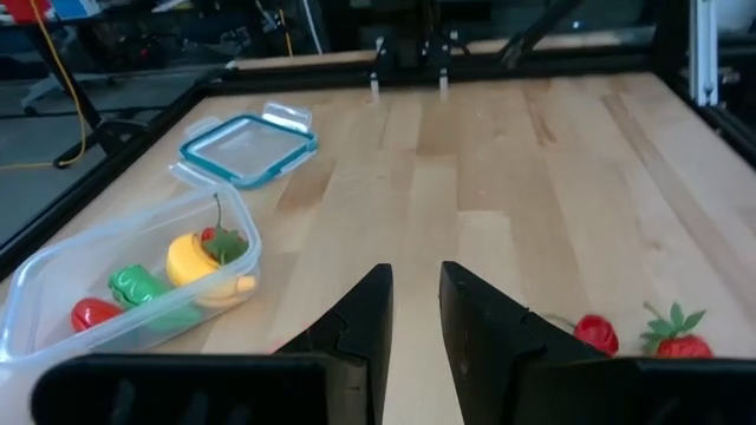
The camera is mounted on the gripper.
> From what the wrist cam shows, up or down to be dead-on the strawberry @ (670, 341)? Use a full sentence.
In image space, the end effector points at the strawberry @ (670, 341) after moving down.
> Relative to the TCP, is the strawberry @ (670, 341) off to the right? Yes or no?
Yes
> how far till the fingertips are even with the strawberry @ (670, 341)
Use a full sentence.
The forward offset of the strawberry @ (670, 341) from the gripper's fingertips along the gripper's axis is 86 mm.
